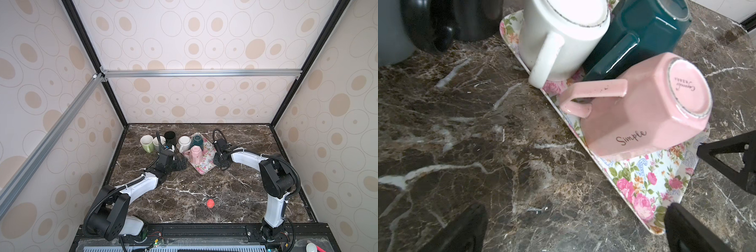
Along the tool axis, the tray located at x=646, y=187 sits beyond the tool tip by 10.4 cm.
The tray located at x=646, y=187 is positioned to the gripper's right.
